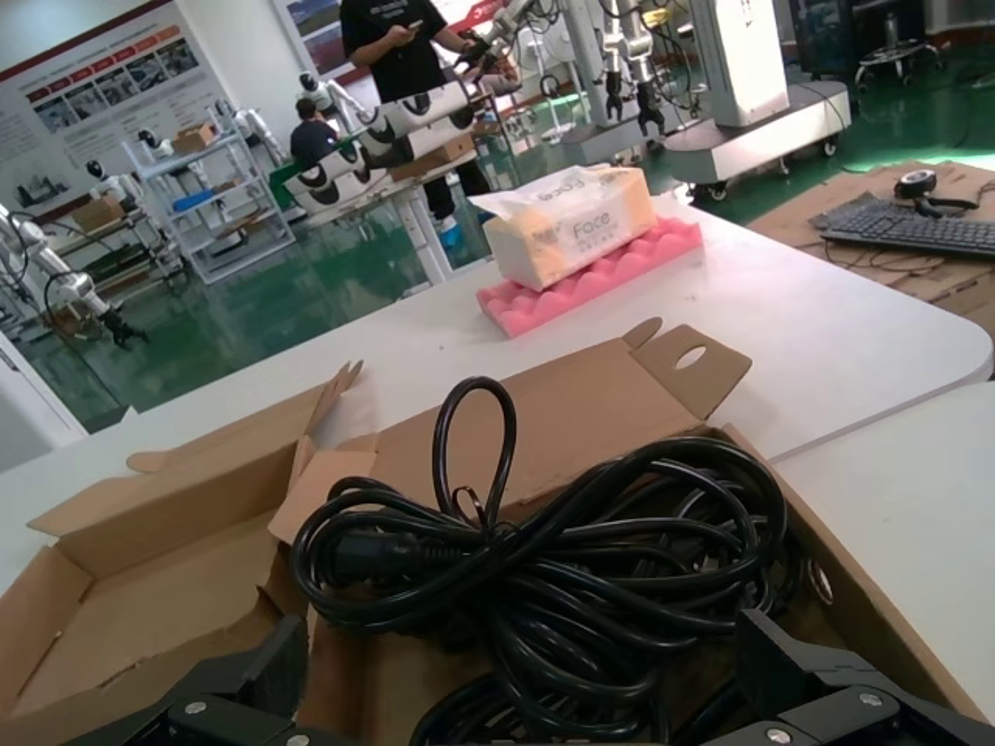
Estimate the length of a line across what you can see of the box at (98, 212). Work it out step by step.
Physical span ≈ 45.1 cm
Endpoints: (76, 224), (118, 203)
Span in the image = √((118 - 76)² + (224 - 203)²) = 47 px
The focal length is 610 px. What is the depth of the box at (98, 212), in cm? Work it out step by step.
Distance from the camera = focal length · physical span / span in the image = 610 · 45.1 / 47 = 585.3 cm
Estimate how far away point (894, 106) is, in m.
2.775
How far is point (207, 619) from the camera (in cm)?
42.0
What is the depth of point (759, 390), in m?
0.410
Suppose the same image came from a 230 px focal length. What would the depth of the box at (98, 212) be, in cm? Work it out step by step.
Distance from the camera = focal length · physical span / span in the image = 230 · 45.1 / 47 = 220.7 cm
